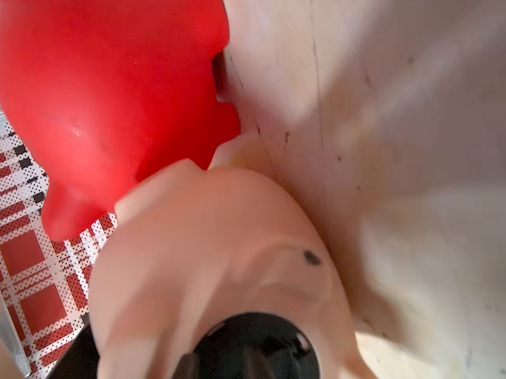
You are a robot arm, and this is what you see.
From the fingertips, the distance to the red pig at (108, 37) comes to twelve centimetres.
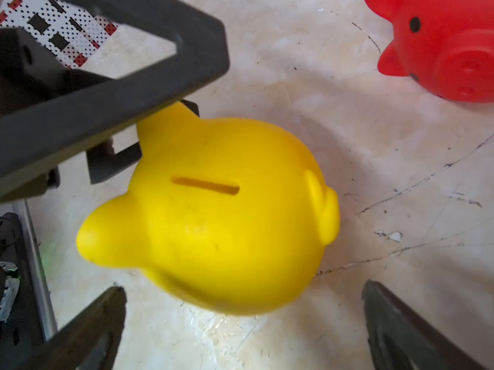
From the fingertips, the distance to the red piggy bank at (487, 15) comes to sixteen centimetres.
